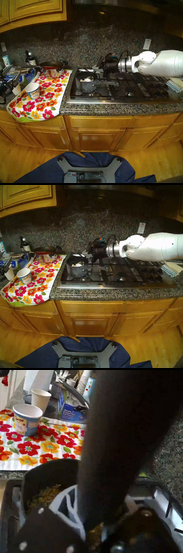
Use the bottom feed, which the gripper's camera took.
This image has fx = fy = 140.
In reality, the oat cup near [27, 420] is 0.087m wide.
